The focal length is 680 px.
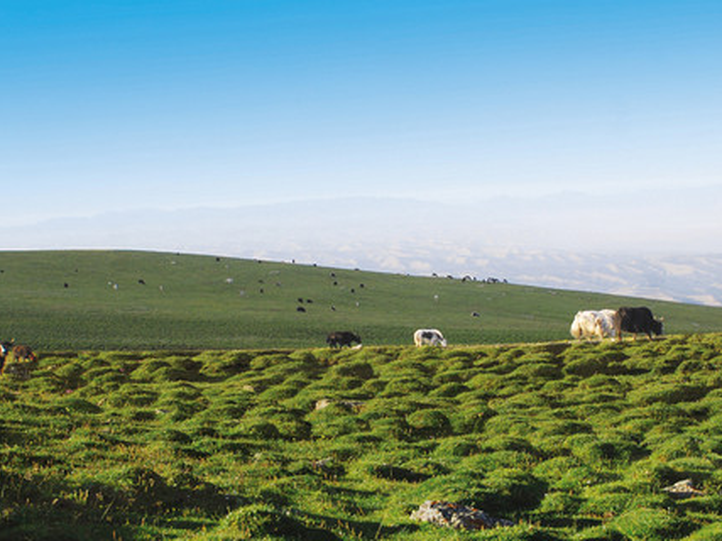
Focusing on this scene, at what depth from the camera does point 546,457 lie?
25151 millimetres

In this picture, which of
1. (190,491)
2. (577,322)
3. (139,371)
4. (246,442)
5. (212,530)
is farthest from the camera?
(577,322)

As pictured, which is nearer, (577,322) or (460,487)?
(460,487)

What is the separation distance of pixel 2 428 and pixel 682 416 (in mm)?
28231

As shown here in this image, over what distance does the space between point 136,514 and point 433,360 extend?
37078 mm

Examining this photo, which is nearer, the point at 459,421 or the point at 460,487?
the point at 460,487

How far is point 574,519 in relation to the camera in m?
17.4

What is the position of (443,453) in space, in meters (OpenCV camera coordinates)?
(3.22, 7.10, 26.17)

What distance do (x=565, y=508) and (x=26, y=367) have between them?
146ft

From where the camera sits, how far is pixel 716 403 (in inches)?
1261

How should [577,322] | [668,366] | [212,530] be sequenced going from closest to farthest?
[212,530] < [668,366] < [577,322]

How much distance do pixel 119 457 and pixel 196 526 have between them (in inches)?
332

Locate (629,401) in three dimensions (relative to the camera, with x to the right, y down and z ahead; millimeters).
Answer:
(13892, 6795, 34080)

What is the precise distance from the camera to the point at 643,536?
15.3 m

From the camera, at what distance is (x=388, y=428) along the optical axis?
30685 mm

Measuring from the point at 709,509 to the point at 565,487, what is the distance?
4.20 m

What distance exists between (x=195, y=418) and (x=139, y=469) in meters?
14.7

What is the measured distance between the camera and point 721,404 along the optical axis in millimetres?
31520

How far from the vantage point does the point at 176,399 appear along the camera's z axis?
39.5m

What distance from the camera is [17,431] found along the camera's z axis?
2598 centimetres

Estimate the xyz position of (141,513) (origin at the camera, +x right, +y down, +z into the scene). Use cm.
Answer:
(-525, 586, 1707)

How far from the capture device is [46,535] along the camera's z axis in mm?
14081
